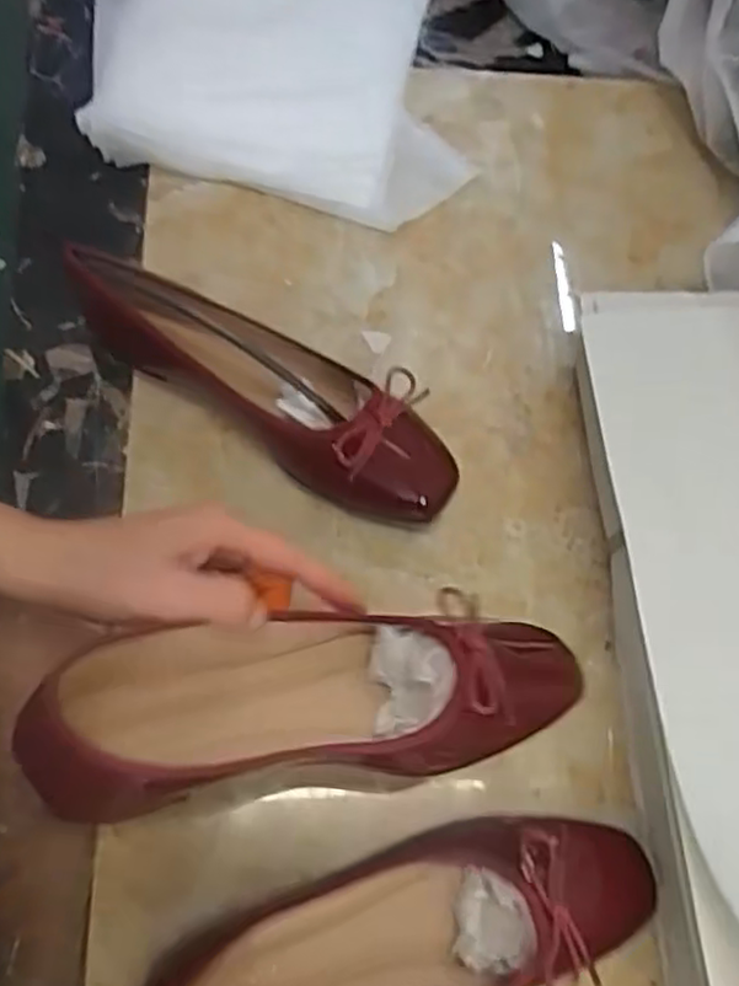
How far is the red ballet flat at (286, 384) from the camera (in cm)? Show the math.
Edge pixels: (86, 322), (458, 466)
True size: about 23.7 cm
Size in the image = sqrt((458 - 86)^2 + (466 - 322)^2) = 399 px
Focal length: about 810 px
Distance = focal length * true size / size in the image = 810 * 23.7 / 399 = 48.1 cm
